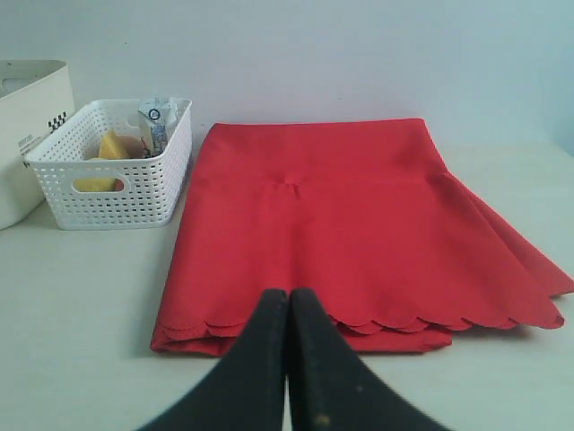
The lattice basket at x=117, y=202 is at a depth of 486 mm.
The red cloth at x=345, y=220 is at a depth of 499 mm.
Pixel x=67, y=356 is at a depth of 342 mm.
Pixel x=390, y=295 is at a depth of 392 mm.
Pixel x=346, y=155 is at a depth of 617 mm.
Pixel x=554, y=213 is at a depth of 522 mm.
